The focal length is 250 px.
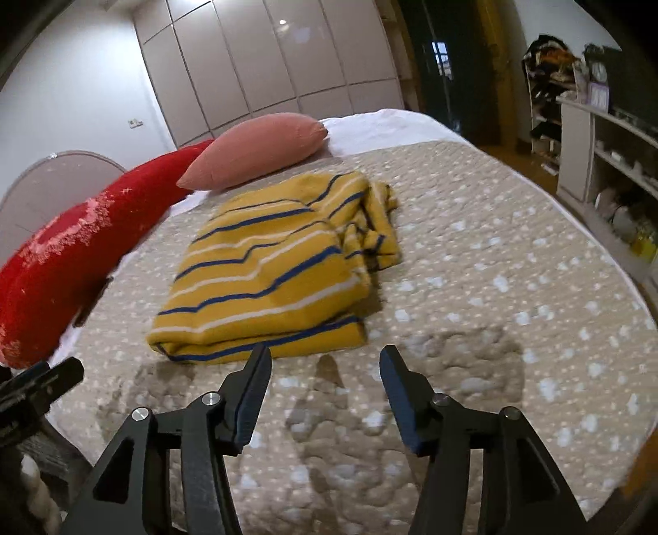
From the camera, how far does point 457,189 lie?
30.1cm

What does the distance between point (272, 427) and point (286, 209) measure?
0.594 ft

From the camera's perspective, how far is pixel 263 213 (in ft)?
0.759

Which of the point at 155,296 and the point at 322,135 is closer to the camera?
the point at 155,296

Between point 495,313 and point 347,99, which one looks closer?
point 495,313

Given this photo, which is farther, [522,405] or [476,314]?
[476,314]

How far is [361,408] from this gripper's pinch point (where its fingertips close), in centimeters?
4.8

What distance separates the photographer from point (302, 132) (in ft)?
1.676

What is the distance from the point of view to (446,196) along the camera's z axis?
294mm

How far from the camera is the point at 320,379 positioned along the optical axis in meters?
0.166

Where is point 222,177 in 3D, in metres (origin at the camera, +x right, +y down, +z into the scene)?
(-0.264, -0.276, 0.580)

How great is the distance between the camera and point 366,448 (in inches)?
4.88

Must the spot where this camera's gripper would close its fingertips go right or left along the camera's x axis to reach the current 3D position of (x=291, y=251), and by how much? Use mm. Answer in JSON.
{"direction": "left", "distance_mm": 23}

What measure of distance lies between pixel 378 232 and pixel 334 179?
0.085 meters

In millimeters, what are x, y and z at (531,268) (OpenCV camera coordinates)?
(190, -13, 174)

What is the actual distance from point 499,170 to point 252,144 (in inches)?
21.05

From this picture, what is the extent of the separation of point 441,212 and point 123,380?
1.375ft

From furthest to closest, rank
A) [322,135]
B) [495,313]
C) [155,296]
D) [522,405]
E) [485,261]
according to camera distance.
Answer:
[322,135] > [155,296] > [485,261] > [495,313] > [522,405]

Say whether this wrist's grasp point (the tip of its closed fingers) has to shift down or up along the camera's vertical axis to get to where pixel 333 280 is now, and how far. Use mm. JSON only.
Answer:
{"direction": "up", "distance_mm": 38}

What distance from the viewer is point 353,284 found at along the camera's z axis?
15.0 cm

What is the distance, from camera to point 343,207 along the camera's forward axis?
0.753 feet

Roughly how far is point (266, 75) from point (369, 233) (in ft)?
7.029

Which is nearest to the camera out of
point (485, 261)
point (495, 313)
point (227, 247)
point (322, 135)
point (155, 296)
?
point (495, 313)

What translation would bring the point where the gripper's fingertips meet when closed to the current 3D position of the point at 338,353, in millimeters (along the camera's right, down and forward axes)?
(9, 14, 47)

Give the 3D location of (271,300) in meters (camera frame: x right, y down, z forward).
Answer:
(-0.039, 0.013, 0.185)

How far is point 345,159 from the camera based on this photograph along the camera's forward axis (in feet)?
1.726

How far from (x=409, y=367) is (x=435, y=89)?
3.159m
